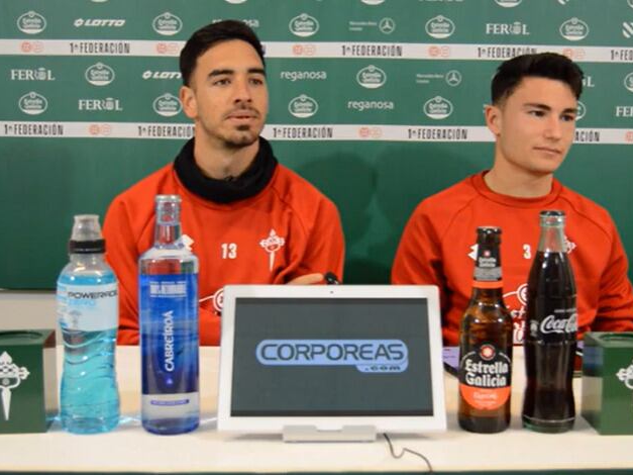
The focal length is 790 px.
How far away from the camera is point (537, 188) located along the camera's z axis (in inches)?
83.4

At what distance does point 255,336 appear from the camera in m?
1.11

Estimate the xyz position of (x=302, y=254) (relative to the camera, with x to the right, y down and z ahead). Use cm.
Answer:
(-4, 4, 212)

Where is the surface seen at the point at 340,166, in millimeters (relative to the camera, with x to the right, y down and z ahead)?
(77, -225, 2481)

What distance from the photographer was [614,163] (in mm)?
2460

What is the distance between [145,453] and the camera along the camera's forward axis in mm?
1003

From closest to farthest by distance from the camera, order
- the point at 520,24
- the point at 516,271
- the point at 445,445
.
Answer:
the point at 445,445 → the point at 516,271 → the point at 520,24

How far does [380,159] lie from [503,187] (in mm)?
470

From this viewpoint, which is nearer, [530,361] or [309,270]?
[530,361]

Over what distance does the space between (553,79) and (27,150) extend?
1.59m

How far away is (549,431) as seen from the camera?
3.52ft

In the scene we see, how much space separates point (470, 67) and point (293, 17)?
1.88 feet

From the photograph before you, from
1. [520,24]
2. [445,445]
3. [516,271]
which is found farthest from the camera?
[520,24]

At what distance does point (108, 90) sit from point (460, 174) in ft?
3.70

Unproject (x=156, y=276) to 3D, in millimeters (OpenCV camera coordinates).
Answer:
(-208, 51, 1032)

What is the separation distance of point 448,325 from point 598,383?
3.23ft

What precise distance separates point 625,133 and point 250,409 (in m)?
1.83

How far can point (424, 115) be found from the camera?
2.46 metres

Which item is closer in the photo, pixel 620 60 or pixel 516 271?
pixel 516 271

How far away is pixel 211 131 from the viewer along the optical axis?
6.99 feet

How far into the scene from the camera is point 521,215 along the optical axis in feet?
6.87

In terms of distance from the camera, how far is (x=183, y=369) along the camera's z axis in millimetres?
1044

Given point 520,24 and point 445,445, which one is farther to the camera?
point 520,24
